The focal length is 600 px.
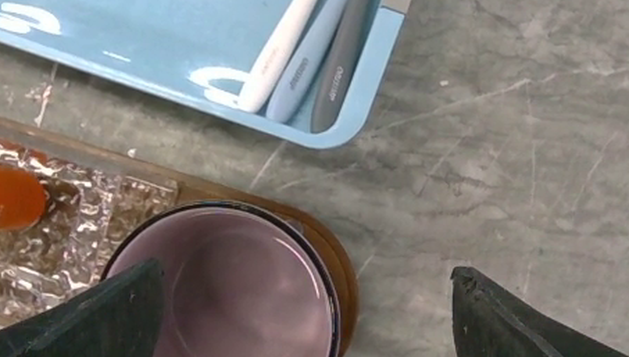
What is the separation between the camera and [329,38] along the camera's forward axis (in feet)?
1.07

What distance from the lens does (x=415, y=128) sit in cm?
33.2

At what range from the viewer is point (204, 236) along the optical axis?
0.26 m

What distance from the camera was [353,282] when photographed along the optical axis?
31.2cm

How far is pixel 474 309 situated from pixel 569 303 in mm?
229

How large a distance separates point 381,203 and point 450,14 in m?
0.11

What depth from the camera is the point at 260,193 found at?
1.088ft

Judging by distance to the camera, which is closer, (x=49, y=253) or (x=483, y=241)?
(x=49, y=253)

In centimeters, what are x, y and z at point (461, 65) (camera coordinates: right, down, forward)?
(8.2, -6.2, 33.4)

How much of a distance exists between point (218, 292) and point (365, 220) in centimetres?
8.9

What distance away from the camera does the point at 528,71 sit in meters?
0.33

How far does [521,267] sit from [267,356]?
5.70 inches

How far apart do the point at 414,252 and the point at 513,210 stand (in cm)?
5.9

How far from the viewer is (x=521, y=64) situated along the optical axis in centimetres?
33.3

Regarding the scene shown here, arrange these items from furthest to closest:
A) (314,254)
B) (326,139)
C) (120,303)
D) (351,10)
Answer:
(351,10)
(326,139)
(314,254)
(120,303)

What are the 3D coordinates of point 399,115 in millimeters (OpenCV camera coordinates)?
(47, -34, 332)

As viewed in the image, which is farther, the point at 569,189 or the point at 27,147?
the point at 569,189

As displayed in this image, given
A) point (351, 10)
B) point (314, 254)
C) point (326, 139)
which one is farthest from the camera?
point (351, 10)

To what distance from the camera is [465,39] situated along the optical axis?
1.099 feet

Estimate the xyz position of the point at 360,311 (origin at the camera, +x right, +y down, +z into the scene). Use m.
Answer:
(0.025, 0.072, 0.324)

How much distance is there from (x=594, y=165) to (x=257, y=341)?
0.20m

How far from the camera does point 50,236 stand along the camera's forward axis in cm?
23.1

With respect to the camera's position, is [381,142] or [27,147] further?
[381,142]
